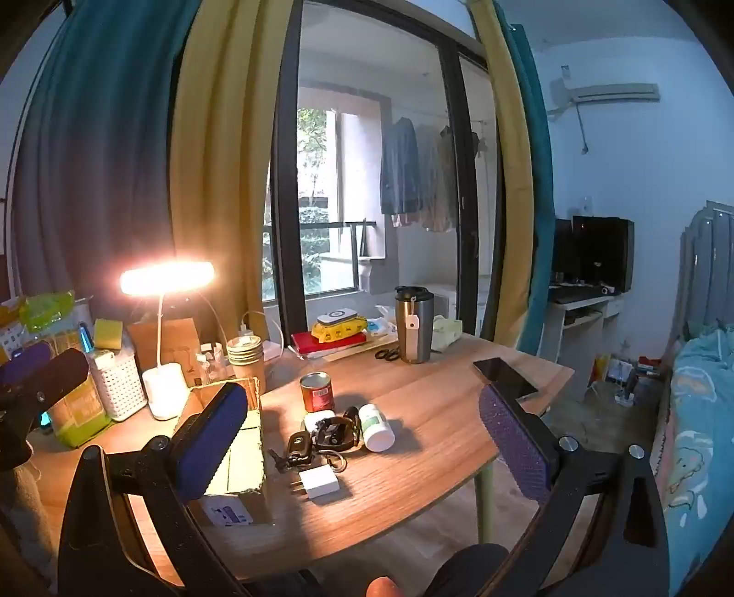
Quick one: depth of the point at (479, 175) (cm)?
Approx. 126.9 cm
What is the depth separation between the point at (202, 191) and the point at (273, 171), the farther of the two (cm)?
Approx. 17.5 cm
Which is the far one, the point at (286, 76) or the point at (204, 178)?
The point at (286, 76)
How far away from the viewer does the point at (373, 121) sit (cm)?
Approx. 111.7 cm
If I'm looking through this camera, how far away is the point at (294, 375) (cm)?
Approx. 61.7 cm
